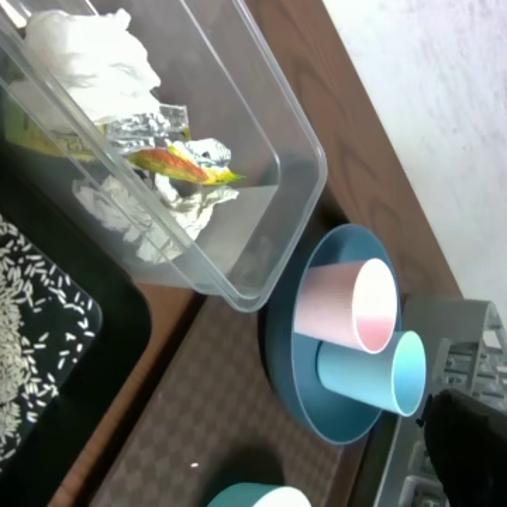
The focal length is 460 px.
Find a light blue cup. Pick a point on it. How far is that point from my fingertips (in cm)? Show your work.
Where the fingertips would meet: at (200, 416), depth ≈ 9.5 cm
Light blue cup: at (380, 379), depth ≈ 39.7 cm
Forward = object depth - fingertip depth = 39.7 - 9.5 = 30.2 cm
Right of the fingertips ≈ 15.4 cm
Down from the fingertips ≈ 7.5 cm
Total distance = √(forward² + right² + down²) = √(30.2² + 15.4² + 7.5²) = 34.7 cm
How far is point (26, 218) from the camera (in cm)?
26.0
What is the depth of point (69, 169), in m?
0.24
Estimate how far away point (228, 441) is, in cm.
37.6
